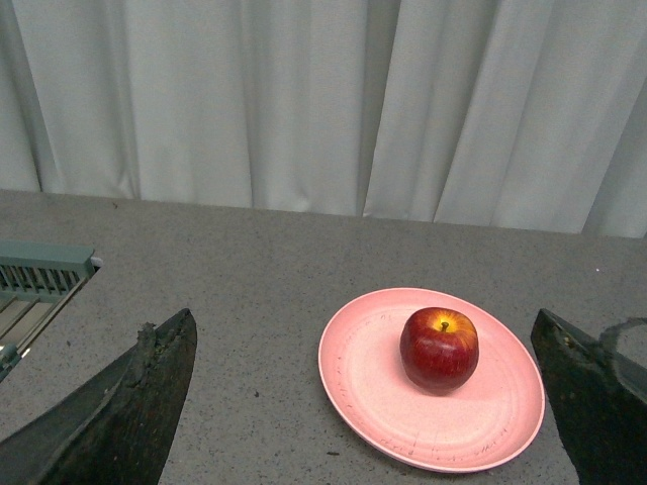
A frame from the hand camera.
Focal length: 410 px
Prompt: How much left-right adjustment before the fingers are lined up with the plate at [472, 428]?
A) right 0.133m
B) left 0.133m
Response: A

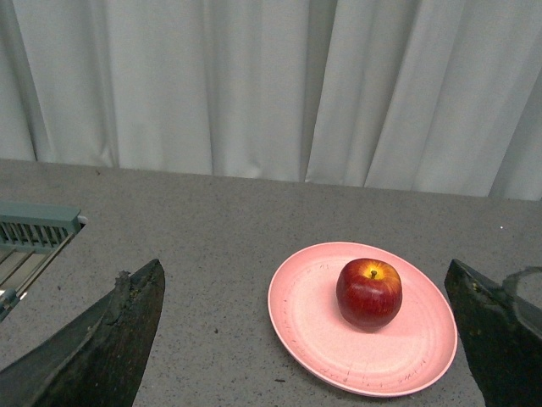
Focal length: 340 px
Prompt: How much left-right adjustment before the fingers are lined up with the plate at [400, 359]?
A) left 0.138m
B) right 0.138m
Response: B

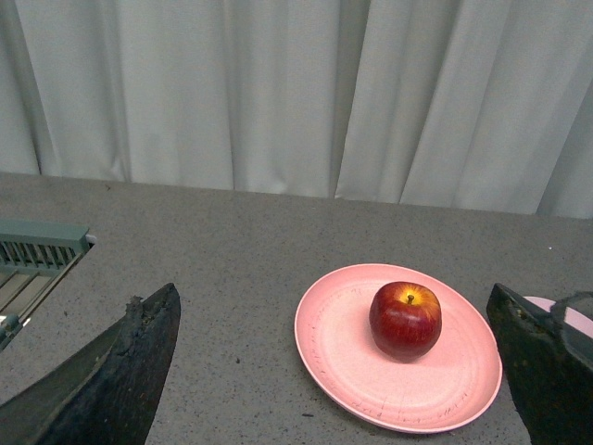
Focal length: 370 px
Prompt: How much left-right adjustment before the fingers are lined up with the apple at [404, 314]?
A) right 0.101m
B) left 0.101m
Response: A

